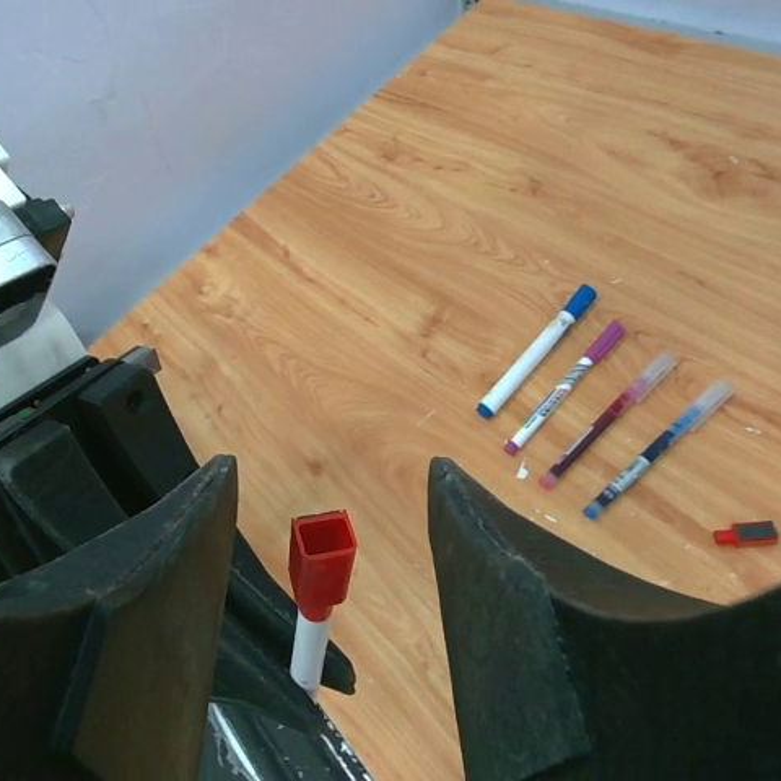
Across, is the red pen cap @ (321, 560) bigger than 2.6 cm? Reply YES or NO.

NO

